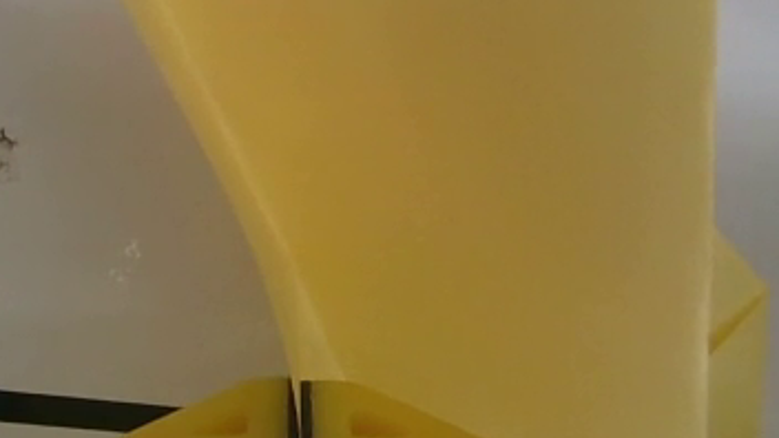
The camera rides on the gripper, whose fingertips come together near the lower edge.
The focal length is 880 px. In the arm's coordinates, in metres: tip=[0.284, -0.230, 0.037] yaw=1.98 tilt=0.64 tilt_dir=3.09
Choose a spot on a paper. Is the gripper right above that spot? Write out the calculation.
Paper: at (470, 169)
Spot straight below the gripper: (231, 372)
Offset right in the image ≈ 0.032 m
Offset up in the image ≈ 0.029 m
Image right, in the arm's axes = (cos(yaw), sin(yaw)) = (cos(1.98), sin(1.98)) = (-0.398, 0.917)
Image up, in the arm's axes = (-sin(yaw), cos(yaw)) = (-0.917, -0.398)
Move = offset right × image right + offset up × image up = 0.032 × (-0.398, 0.917) + 0.029 × (-0.917, -0.398) = (-0.039, 0.018) m
Goal = tip + move = (0.284, -0.230) + (-0.039, 0.018) = (0.245, -0.212) m
Length of the move = √((-0.039)² + 0.018²) = 0.043 m
Lined up (within 0.02 m)? 0.043 ≥ 0.02, so no
